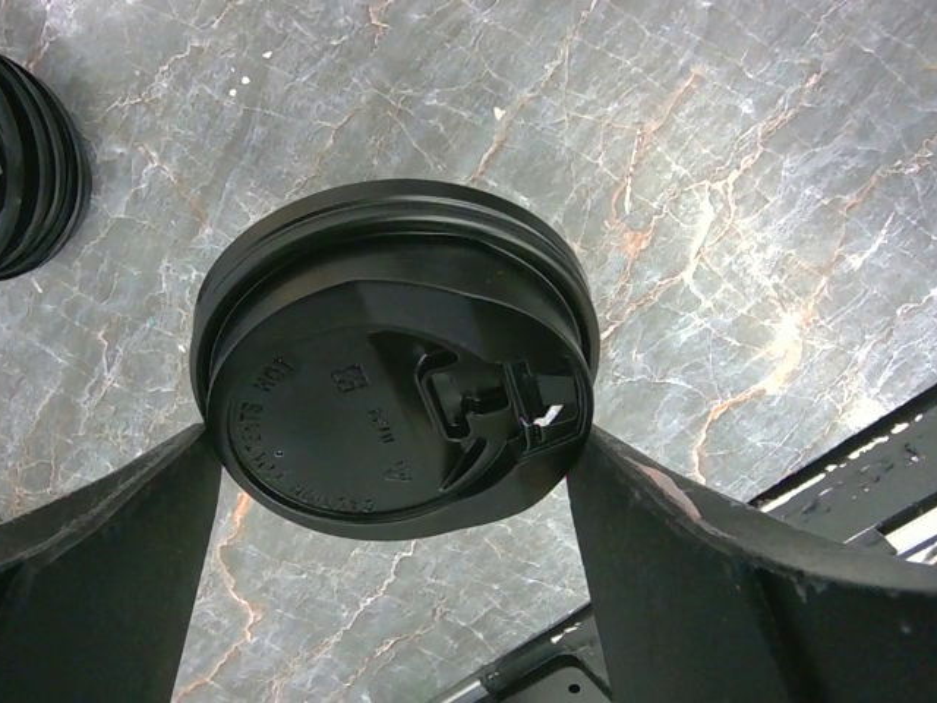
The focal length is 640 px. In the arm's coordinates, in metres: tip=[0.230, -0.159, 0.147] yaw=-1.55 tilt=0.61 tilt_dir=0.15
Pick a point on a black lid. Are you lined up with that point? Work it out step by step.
Black lid: at (396, 340)
Where the gripper would land if lowered straight down: (391, 432)
Gap right in the image ≈ 0.005 m
Gap up in the image ≈ 0.030 m
Image right, in the arm's axes = (cos(yaw), sin(yaw)) = (cos(-1.55), sin(-1.55)) = (0.021, -1.000)
Image up, in the arm's axes = (-sin(yaw), cos(yaw)) = (1.000, 0.021)
Move = gap right · image right + gap up · image up = 0.005 · (0.021, -1.000) + 0.030 · (1.000, 0.021) = (0.030, -0.004) m
New position = tip + move = (0.230, -0.159) + (0.030, -0.004) = (0.260, -0.163) m
Length of the move = √(0.030² + (-0.004)²) = 0.030 m
Lined up (within 0.02 m)? 0.030 ≥ 0.02, so no
